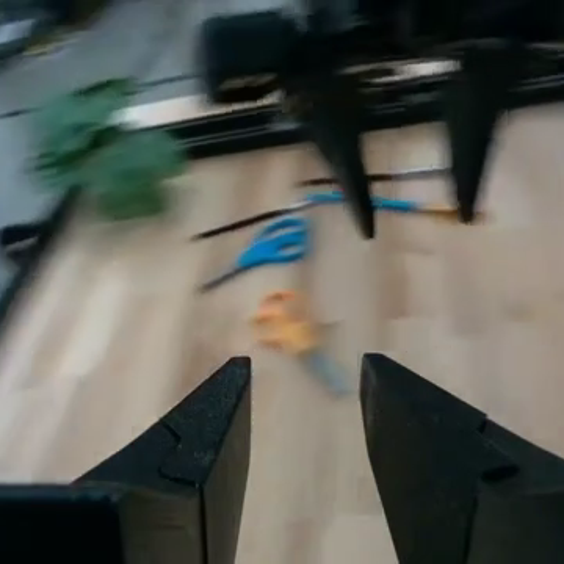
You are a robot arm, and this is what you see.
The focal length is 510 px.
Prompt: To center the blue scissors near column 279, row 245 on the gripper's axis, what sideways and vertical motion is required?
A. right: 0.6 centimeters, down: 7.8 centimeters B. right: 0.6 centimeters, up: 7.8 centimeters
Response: A.

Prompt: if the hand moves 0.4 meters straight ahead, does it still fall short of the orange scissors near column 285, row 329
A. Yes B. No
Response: B.

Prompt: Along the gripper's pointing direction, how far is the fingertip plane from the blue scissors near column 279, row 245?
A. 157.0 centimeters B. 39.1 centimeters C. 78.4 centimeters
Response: B.

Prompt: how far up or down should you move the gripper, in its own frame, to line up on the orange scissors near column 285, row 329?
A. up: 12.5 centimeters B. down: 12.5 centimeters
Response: B.

